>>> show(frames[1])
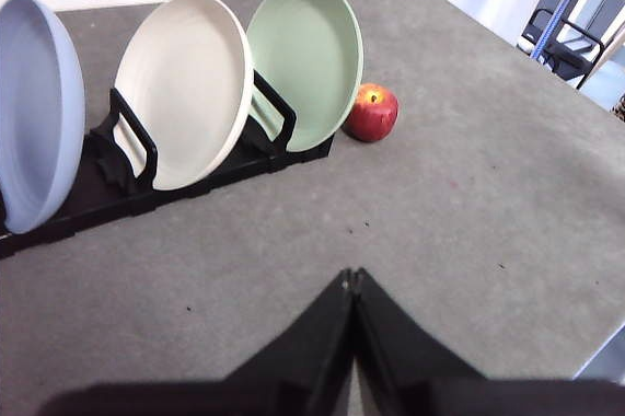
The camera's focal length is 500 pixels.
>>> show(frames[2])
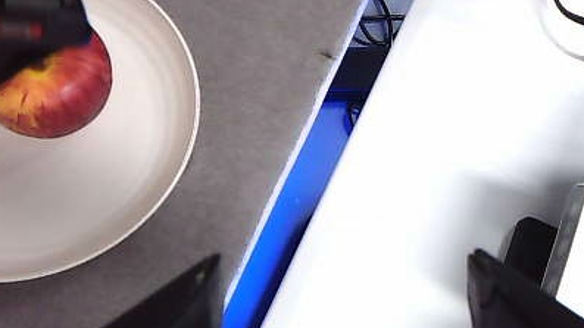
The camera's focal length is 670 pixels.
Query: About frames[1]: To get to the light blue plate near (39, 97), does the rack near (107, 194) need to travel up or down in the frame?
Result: up
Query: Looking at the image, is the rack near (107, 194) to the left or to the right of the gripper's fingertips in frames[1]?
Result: left
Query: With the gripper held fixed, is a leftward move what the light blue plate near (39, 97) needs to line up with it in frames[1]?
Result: No
